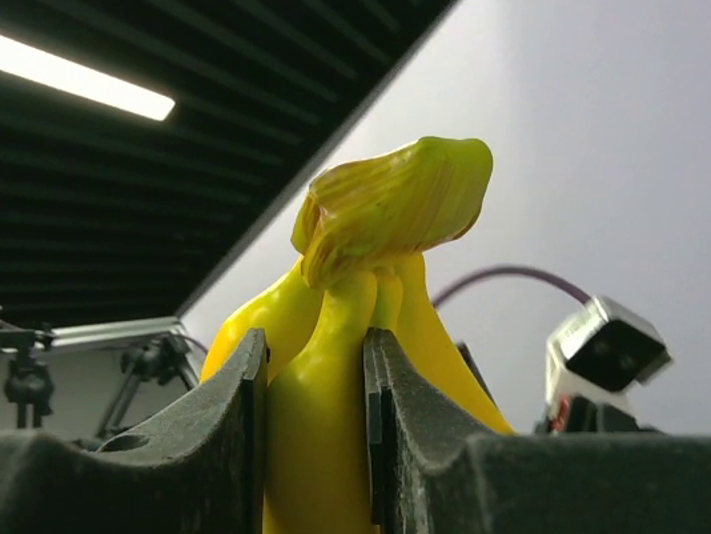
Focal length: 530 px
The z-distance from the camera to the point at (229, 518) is 74 millimeters.
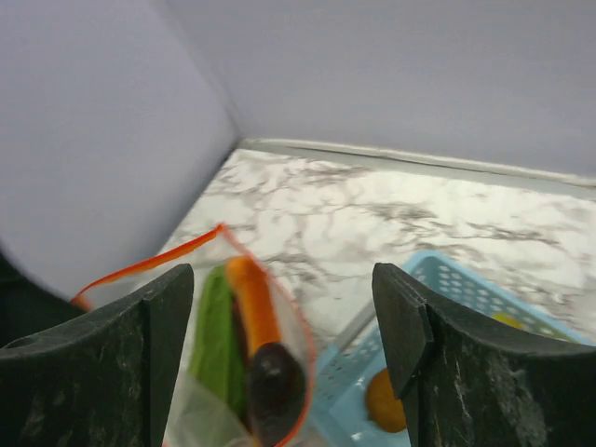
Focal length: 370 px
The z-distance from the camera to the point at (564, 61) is 381 millimeters.
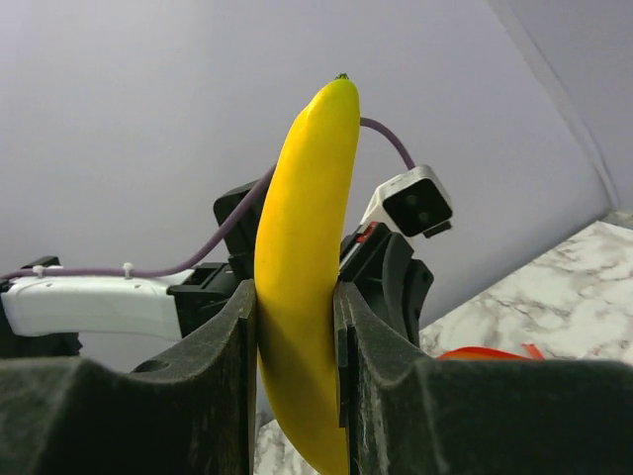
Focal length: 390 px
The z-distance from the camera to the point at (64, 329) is 376 millimeters.
